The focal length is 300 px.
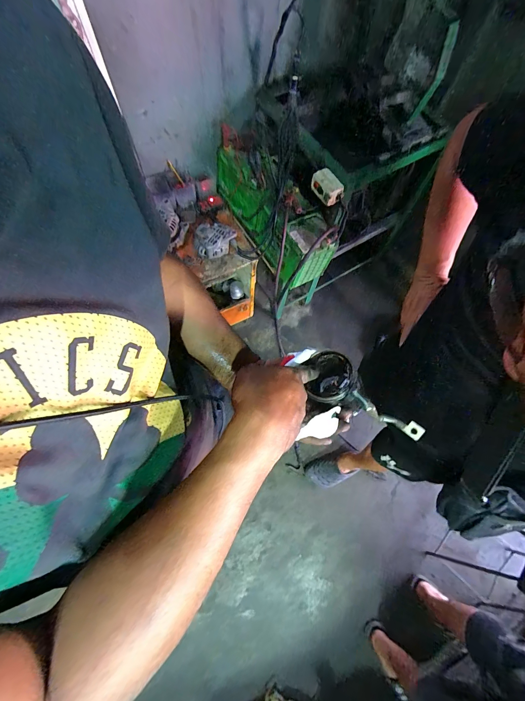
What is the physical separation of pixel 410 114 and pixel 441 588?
5.970 feet

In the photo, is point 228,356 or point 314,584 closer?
point 228,356

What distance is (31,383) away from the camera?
0.189 m

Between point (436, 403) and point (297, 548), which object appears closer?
point (436, 403)

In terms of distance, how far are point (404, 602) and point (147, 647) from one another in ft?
4.728

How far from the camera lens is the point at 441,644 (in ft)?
3.554

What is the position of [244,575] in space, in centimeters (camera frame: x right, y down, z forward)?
(-7.3, 93.0, 123.1)

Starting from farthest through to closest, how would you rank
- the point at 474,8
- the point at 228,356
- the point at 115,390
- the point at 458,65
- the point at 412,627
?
the point at 412,627 > the point at 458,65 > the point at 474,8 > the point at 228,356 > the point at 115,390

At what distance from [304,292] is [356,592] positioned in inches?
54.27

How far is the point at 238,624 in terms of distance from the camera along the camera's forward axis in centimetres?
116.4

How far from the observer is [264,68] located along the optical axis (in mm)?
1004

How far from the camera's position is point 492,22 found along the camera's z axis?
0.702 meters

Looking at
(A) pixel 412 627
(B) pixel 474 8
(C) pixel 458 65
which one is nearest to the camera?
(B) pixel 474 8

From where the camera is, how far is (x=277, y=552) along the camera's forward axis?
1283mm

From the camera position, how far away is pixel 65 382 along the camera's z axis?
20.2cm

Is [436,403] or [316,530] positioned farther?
[316,530]

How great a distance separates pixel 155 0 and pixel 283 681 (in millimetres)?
2185

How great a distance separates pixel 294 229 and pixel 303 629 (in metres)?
1.539

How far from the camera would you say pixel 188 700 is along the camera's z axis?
1.140m

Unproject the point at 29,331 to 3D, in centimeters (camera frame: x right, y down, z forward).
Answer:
(-13.8, -1.1, 17.7)

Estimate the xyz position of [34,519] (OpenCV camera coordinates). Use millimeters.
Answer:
(-147, 109, 192)

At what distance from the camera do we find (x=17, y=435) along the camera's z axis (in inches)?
7.55

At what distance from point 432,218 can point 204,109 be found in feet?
3.040
